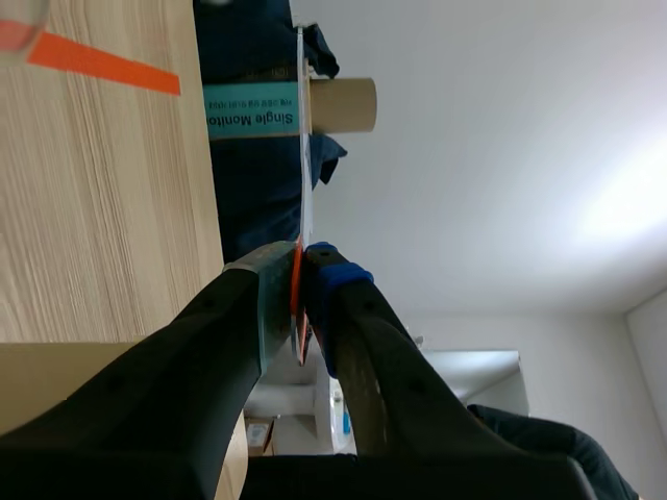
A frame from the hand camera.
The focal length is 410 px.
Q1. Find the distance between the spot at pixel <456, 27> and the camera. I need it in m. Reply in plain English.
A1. Maybe 0.93m.

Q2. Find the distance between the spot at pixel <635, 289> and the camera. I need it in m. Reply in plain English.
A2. Maybe 2.08m.

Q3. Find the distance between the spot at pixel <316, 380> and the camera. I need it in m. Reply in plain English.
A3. Maybe 2.24m.

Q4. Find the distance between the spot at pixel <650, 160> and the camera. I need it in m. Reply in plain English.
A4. Maybe 1.27m.

